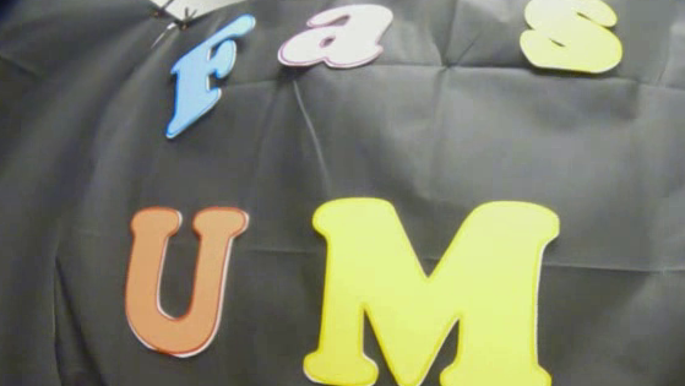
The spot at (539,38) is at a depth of 0.684 meters.
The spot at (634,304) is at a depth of 0.416 meters.
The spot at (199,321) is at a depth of 0.701 meters.
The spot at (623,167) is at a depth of 0.519 meters.
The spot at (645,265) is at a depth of 0.433 meters.
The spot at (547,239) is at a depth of 0.507 meters.
